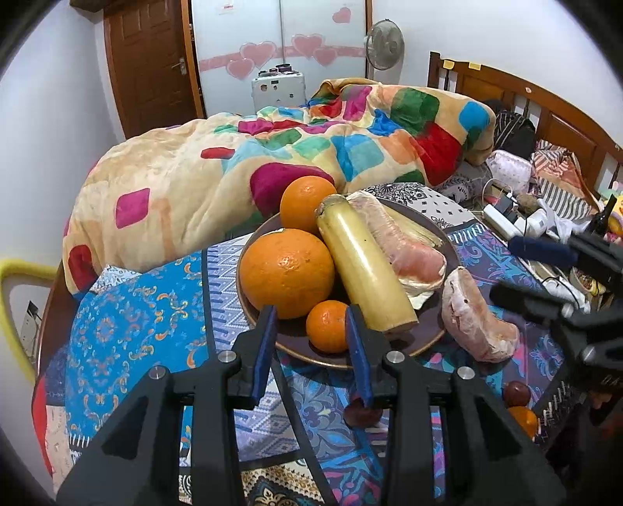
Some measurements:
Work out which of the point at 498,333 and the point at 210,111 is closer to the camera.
The point at 498,333.
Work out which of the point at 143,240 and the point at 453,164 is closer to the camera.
The point at 143,240.
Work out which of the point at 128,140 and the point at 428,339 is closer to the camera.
The point at 428,339.
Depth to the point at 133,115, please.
Around 1626 millimetres.
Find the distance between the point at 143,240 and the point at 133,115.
Around 2391 millimetres.
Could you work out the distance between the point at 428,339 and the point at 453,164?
Around 532 millimetres.
